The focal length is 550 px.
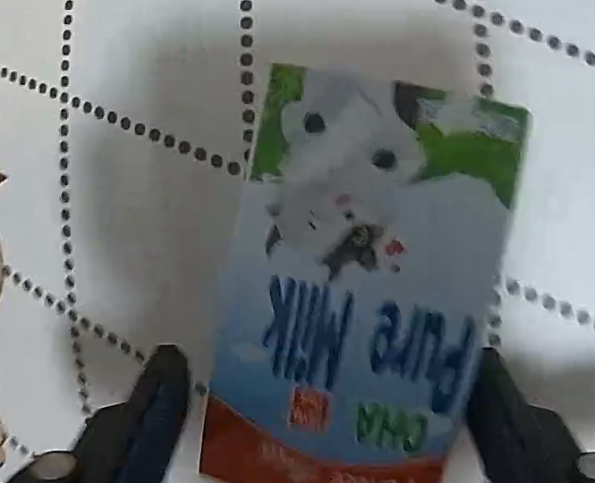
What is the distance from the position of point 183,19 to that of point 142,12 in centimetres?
1.3

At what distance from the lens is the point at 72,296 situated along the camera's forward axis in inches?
5.81

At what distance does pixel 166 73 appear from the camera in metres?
0.136

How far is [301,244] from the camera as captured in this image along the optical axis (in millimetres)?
105

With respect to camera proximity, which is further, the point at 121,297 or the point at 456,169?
the point at 121,297

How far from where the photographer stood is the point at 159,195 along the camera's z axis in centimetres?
13.8

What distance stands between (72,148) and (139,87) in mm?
26

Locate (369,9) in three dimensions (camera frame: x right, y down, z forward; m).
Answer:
(0.017, -0.054, 0.121)

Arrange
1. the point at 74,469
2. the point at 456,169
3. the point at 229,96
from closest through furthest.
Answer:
the point at 74,469 < the point at 456,169 < the point at 229,96

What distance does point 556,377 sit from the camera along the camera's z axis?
0.375 ft

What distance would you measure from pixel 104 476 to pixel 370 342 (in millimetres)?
53

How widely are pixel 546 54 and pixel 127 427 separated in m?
0.116

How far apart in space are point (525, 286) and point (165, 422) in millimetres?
81

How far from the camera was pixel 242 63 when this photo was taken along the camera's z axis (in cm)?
13.0

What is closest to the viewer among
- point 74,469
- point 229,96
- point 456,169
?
point 74,469

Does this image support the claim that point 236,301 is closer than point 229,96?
Yes

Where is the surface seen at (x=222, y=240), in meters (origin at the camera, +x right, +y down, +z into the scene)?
(-0.018, 0.000, 0.134)

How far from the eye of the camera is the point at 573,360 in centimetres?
11.3

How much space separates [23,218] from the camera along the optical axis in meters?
0.150

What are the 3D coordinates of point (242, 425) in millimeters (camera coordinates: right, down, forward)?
(-11, 38, 109)

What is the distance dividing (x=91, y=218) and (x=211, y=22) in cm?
6.1

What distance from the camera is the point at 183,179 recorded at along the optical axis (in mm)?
136
